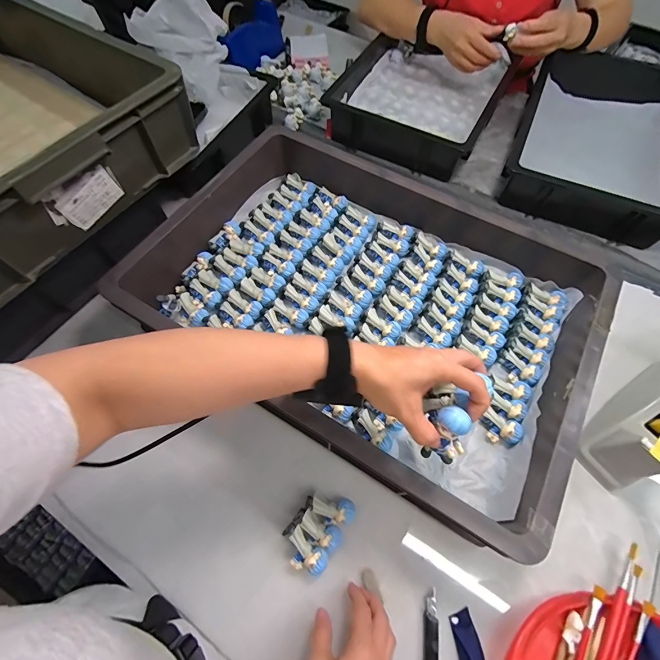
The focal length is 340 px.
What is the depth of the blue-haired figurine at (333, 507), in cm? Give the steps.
Edges: (306, 501), (354, 516)
Physical size: about 6.3 cm
Apparent size = sqrt((354 - 306)^2 + (516 - 501)^2) = 50 px
Depth = focal length * physical size / apparent size = 340 * 6.3 / 50 = 42.8 cm
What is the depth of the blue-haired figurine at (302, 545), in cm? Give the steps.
Edges: (288, 536), (323, 571)
Physical size: about 5.9 cm
Apparent size = sqrt((323 - 288)^2 + (571 - 536)^2) = 49 px
Depth = focal length * physical size / apparent size = 340 * 5.9 / 49 = 40.9 cm
